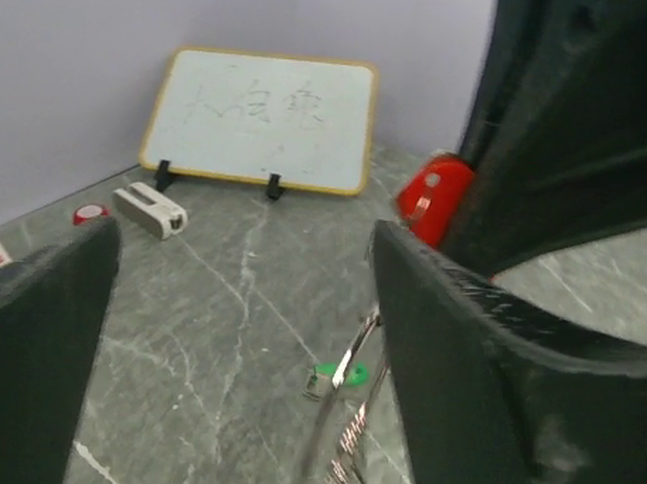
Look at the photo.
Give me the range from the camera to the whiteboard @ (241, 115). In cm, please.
75.8
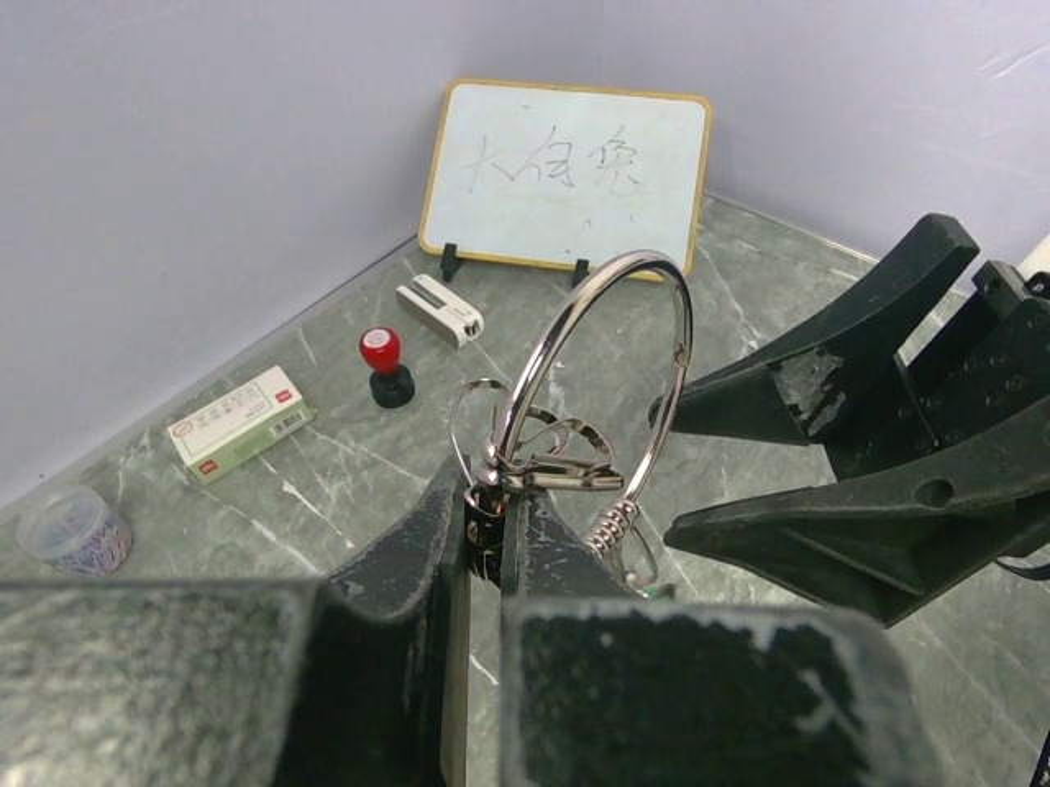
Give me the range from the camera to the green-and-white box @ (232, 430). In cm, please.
55.5
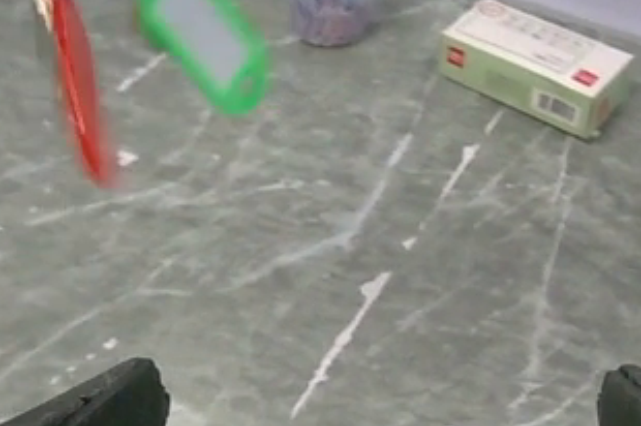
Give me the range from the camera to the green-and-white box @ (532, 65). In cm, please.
49.7
